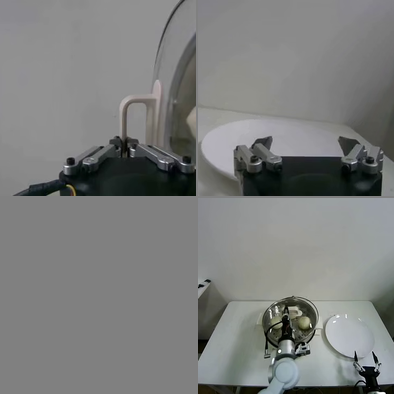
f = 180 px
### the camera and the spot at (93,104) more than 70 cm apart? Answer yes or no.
no

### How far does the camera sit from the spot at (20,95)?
It's about 57.0 cm away.

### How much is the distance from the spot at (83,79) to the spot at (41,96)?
14.2 cm or so.

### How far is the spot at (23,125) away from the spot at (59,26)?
That's roughly 32.8 cm.

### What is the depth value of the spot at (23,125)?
About 58.2 cm.

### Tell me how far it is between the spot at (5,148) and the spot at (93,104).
roughly 32.8 cm

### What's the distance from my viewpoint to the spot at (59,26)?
I'd estimate 53.5 cm.

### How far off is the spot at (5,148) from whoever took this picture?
Around 59.8 cm.

